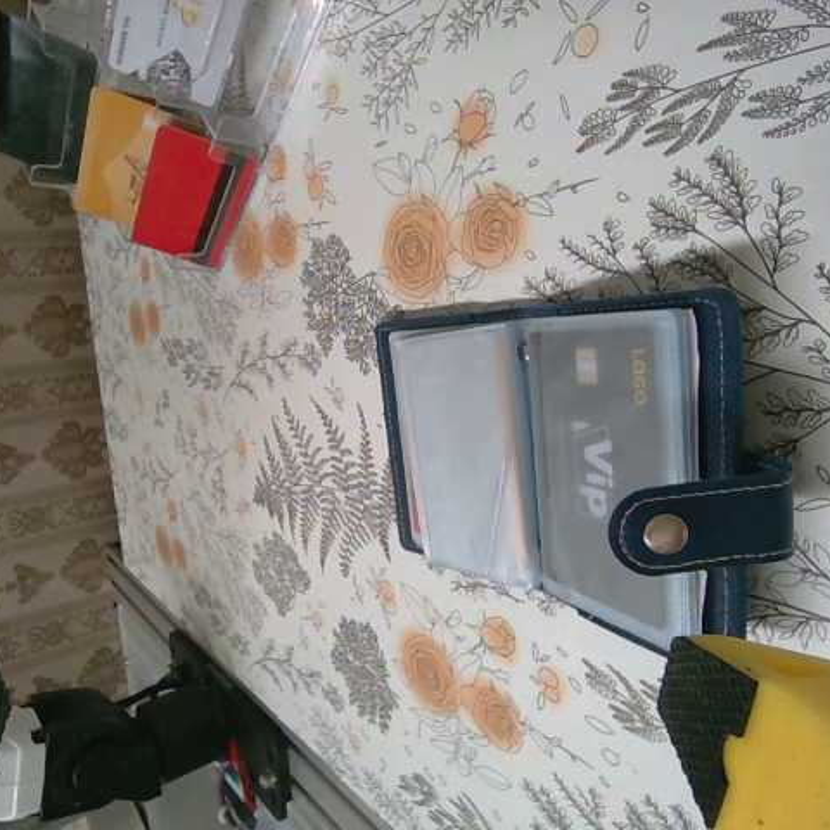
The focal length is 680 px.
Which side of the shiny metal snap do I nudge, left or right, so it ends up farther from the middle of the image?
Left
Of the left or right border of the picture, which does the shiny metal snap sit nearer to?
Right
